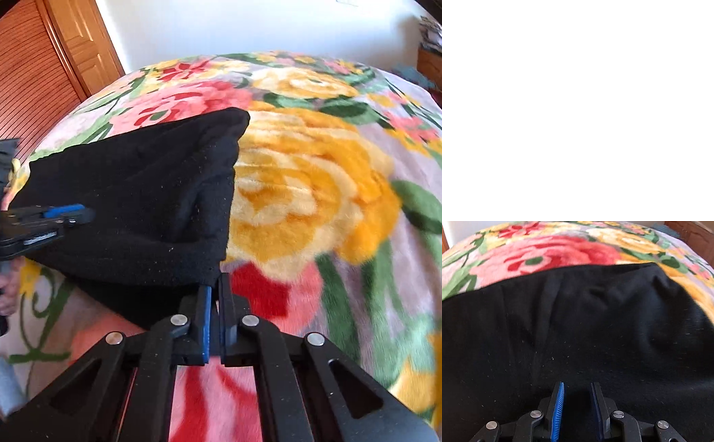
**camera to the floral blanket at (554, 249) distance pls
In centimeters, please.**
25.3 centimetres

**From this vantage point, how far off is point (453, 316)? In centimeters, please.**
14.9 centimetres

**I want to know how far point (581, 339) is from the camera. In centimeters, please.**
13.9 centimetres

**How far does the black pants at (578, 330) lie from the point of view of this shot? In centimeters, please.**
14.3 centimetres

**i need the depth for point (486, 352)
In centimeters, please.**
12.8 centimetres

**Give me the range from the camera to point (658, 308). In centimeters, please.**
16.3 centimetres

